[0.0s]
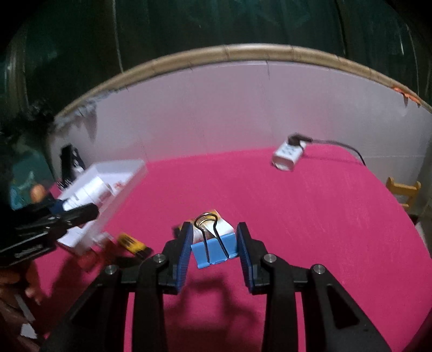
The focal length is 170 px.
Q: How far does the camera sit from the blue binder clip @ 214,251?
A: 10.4 centimeters
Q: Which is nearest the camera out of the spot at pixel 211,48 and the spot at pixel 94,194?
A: The spot at pixel 94,194
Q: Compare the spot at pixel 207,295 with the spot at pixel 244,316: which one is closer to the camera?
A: The spot at pixel 244,316
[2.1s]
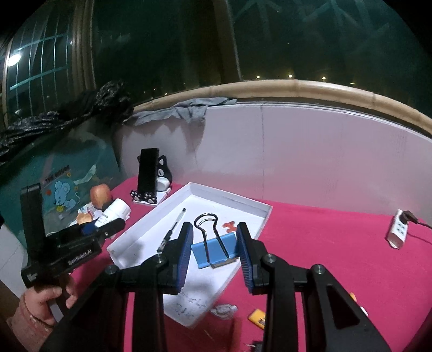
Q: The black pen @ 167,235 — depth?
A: 36.2 centimeters
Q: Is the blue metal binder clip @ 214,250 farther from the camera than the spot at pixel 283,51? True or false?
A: False
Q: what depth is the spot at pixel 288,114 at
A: 31.0 centimeters
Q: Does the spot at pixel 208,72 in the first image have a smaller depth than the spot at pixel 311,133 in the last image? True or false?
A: False
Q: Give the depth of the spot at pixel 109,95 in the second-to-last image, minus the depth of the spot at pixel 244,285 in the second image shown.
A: 14.9 centimeters
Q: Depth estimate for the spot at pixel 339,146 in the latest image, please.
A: 28.5 centimeters
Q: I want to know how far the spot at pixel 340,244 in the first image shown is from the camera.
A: 18.3 centimeters
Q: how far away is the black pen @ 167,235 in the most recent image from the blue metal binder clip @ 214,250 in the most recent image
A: 28.9 centimeters
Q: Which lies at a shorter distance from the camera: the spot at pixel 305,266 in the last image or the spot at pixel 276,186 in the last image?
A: The spot at pixel 305,266 in the last image
